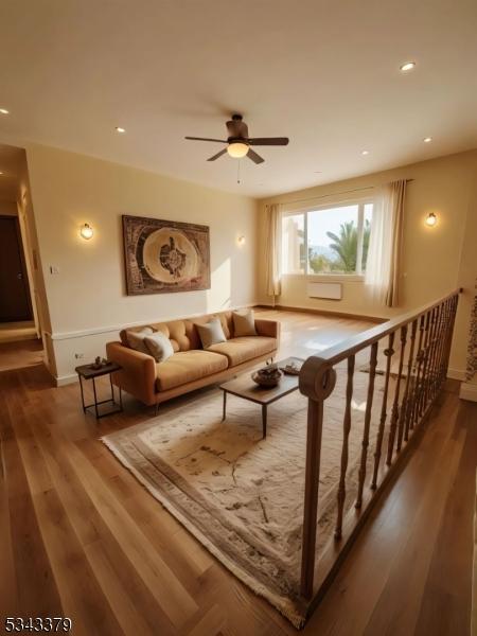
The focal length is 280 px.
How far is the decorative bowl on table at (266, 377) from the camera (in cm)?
253.5
